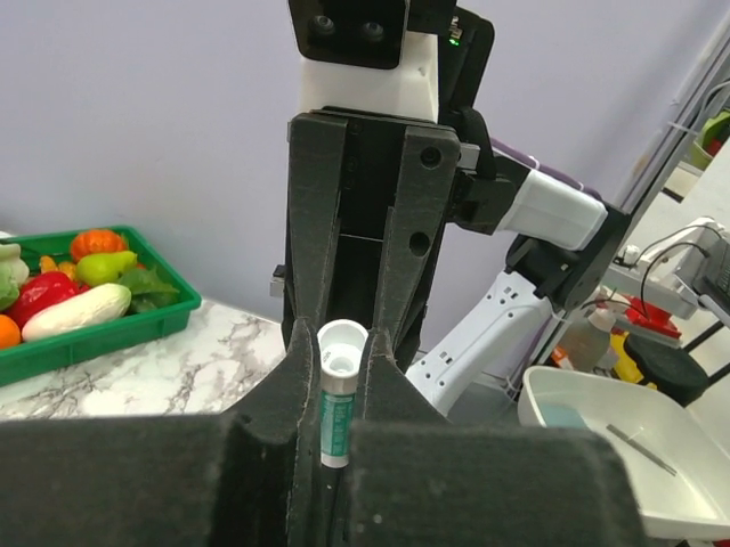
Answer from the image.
Estimate the distance from the camera to point column 313, row 331. [m] Round it. Number only.

0.15

distance camera point column 501, row 282
[m] Round it. Number only.

0.52

distance from camera to point column 439, row 298, in m? Round it. Number only.

0.81

Between point column 376, row 187 and point column 408, row 419, what's closest to the camera?

point column 408, row 419

From the camera's point of view, which is nearer: point column 92, row 234 or point column 254, row 292?

point column 92, row 234

From point column 408, row 419, how far is point column 92, row 234, in m? Round it. Number only.

0.81

